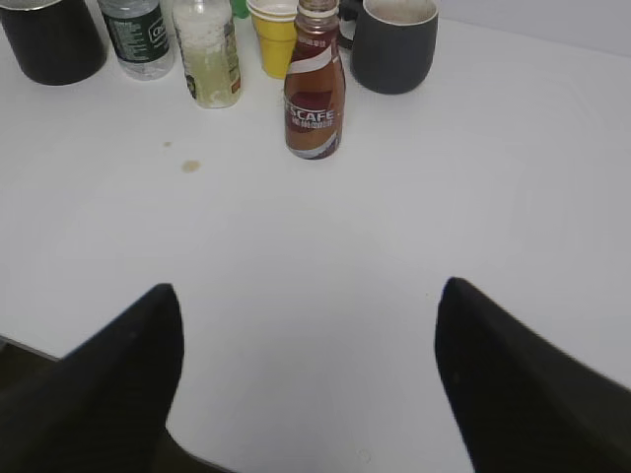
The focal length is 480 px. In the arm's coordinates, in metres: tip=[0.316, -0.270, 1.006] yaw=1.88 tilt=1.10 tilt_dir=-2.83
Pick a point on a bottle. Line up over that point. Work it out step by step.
Bottle: pixel (314, 81)
Going straight down, the gripper lands: below the picture
Offset right in the picture ≈ 0.006 m
Offset up in the picture ≈ 0.281 m
Picture right, in the arm's axes = (cos(yaw), sin(yaw)) = (cos(1.88), sin(1.88)) = (-0.304, 0.953)
Picture up, in the arm's axes = (-sin(yaw), cos(yaw)) = (-0.953, -0.304)
Move = offset right * picture right + offset up * picture up = 0.006 * (-0.304, 0.953) + 0.281 * (-0.953, -0.304) = (-0.270, -0.080) m
Goal = tip + move = (0.316, -0.270) + (-0.270, -0.080) = (0.046, -0.350) m
Length of the move = sqrt((-0.270)^2 + (-0.080)^2) = 0.282 m
Lined up to begin with (within 0.02 m)? 0.282 >= 0.02, so no
